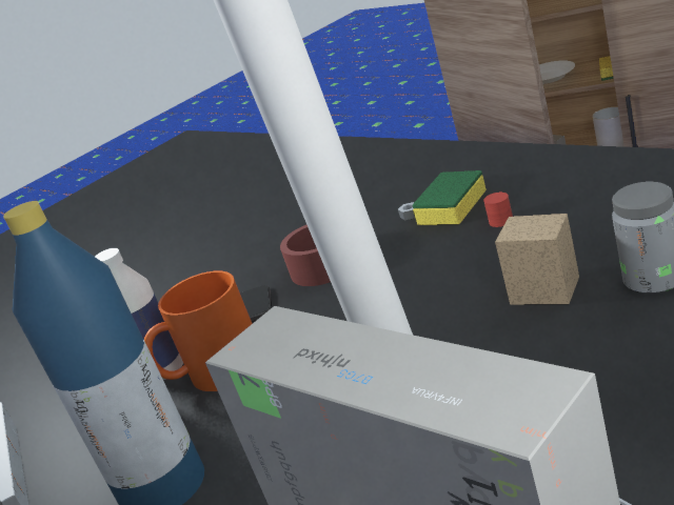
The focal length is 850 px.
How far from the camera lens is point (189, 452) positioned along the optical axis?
0.81 metres

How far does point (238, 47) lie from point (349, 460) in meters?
0.25

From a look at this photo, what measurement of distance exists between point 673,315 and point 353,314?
1.334 feet

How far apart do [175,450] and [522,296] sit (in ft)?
1.32

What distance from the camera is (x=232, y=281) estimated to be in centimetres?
94.8

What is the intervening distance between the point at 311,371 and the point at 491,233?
74.2 centimetres

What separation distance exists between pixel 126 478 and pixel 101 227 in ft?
2.79

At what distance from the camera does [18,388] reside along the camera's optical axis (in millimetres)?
1103

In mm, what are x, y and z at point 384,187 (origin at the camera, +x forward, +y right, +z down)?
(1330, 75, -102)

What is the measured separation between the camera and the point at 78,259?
71.6 centimetres

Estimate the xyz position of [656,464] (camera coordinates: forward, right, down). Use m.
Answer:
(0.675, 0.255, 0.169)

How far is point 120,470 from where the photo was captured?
0.77 m

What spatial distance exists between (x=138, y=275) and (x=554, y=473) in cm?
74.3

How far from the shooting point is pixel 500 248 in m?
0.90

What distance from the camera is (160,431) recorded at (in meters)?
0.78

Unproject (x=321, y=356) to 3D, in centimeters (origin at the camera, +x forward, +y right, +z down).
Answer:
(39.9, -0.7, 4.9)

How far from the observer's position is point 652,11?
1.95 meters

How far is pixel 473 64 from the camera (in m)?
2.05
